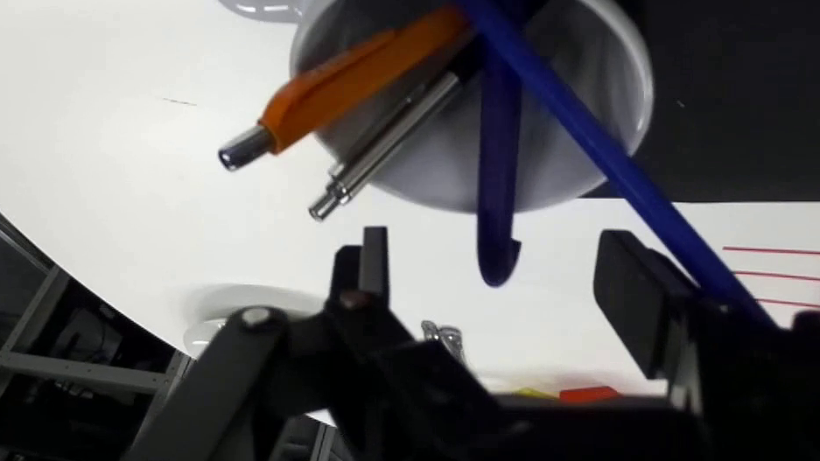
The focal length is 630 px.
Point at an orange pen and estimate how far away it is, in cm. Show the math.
Position in the image: (325, 91)
Opposite edges: (327, 62), (353, 107)
Span in pixels = √((353 − 327)² + (107 − 62)²) = 52 px
True span ≈ 1.3 cm
Distance from the camera = focal length × true span ÷ span in pixels = 630 × 1.3 ÷ 52 = 15.8 cm
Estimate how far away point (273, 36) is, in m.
0.30
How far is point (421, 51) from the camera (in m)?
0.17
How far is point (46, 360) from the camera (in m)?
2.01
